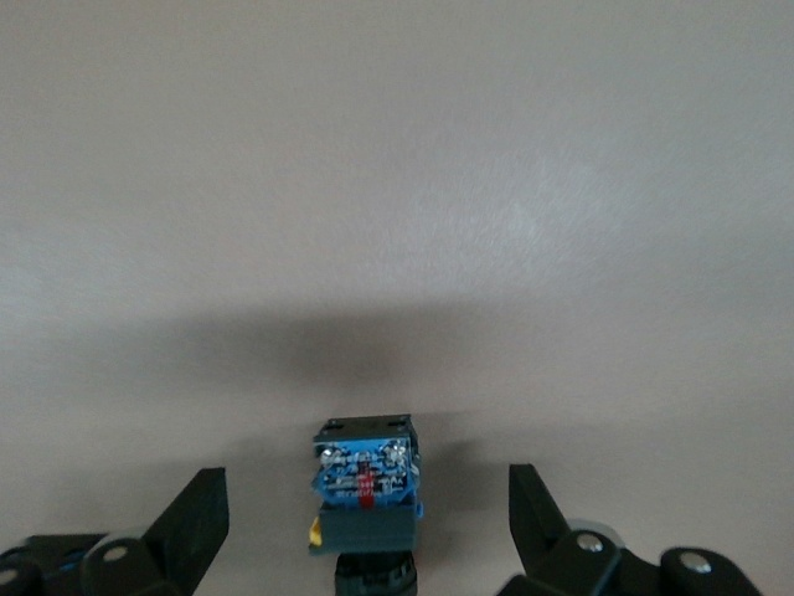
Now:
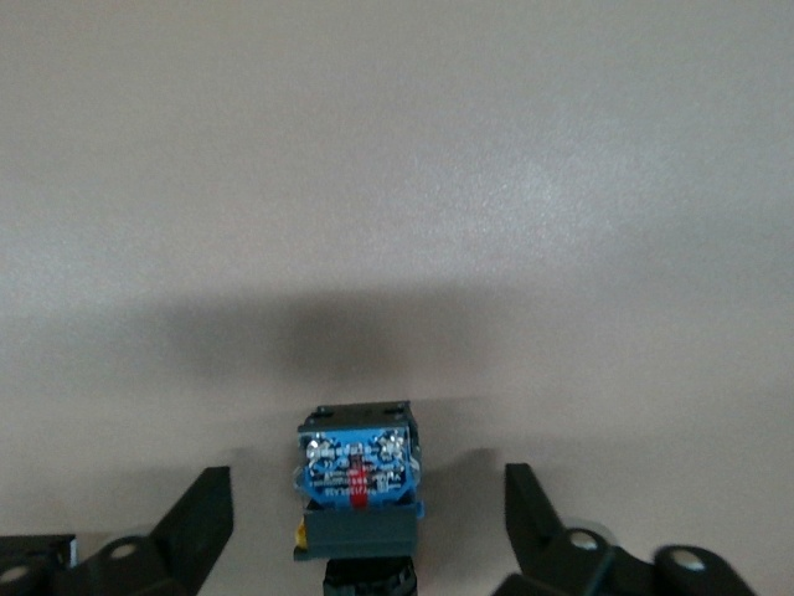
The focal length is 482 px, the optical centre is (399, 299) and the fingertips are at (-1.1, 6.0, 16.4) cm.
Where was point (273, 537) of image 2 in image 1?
[290, 533]
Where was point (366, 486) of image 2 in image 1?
[373, 489]
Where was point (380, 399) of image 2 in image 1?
[384, 412]
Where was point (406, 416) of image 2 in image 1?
[407, 428]
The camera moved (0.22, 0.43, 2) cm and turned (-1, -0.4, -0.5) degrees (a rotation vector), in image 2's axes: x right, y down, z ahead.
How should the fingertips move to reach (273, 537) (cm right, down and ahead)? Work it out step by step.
Match in image 1: (290, 533)
Lens distortion: small
Without the rotation = (290, 533) rotated by (1, 0.4, 0.5) degrees = (292, 521)
Shift in x = 292 − 273 = 19 px
Pixels from centre = 292 − 399 = -107 px
Depth = (focal length × move right − pixels from centre × move ahead) / shift = (482 × 0.22 − (-107) × 2) / 19 = (106.04 − (-214)) / 19 = 320.04 / 19 = 16.8 cm
Right of the camera = (x − centre x) × depth / focal length = (273 − 399) × 16.8 / 482 = -4.4 cm
Down from the camera = (y − centre y) × depth / focal length = (537 − 299) × 16.8 / 482 = 8.3 cm
From the fingertips = (right, down, depth) − fingertips = (-4.4, 8.3, 16.8) − (-1.1, 6.0, 16.4) = (-3.3, 2.3, 0.4) cm
Between the fingers? no
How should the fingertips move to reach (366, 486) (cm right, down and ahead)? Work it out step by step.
Match in image 1: (373, 489)
Lens distortion: small
Without the rotation = (373, 489) rotated by (1, 0.4, 0.5) degrees = (375, 479)
Shift in x = 375 − 366 = 9 px, too small to triangulate
Depth ≈ 13.9 cm
Right of the camera = (x − centre x) × depth / focal length = (366 − 399) × 13.9 / 482 = -1.0 cm
Down from the camera = (y − centre y) × depth / focal length = (486 − 299) × 13.9 / 482 = 5.4 cm
From the fingertips = (right, down, depth) − fingertips = (-1.0, 5.4, 13.9) − (-1.1, 6.0, 16.4) = (0.1, -0.6, -2.5) cm
Between the fingers? yes
